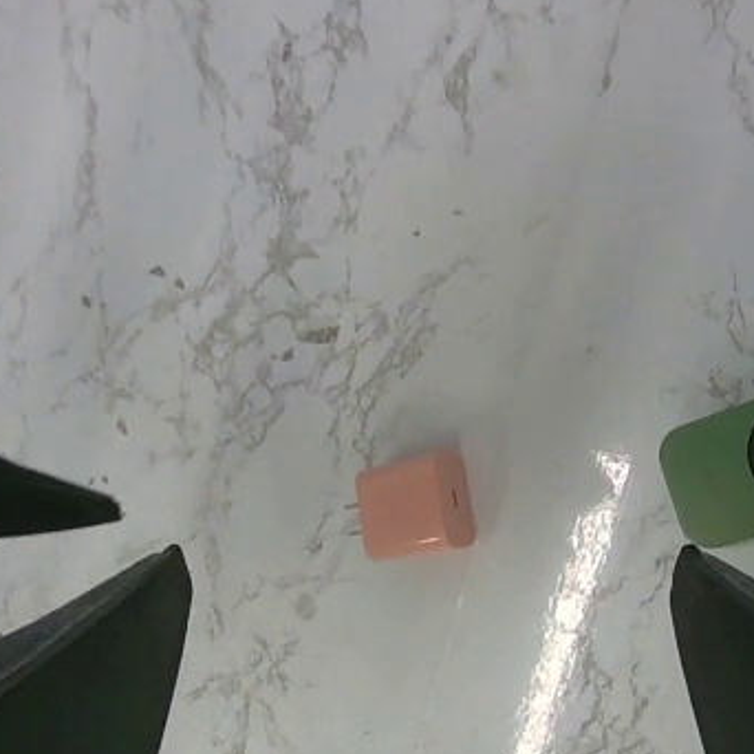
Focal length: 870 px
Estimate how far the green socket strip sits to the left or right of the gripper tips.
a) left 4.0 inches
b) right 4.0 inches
b)
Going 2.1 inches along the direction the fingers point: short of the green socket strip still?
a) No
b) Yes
b)
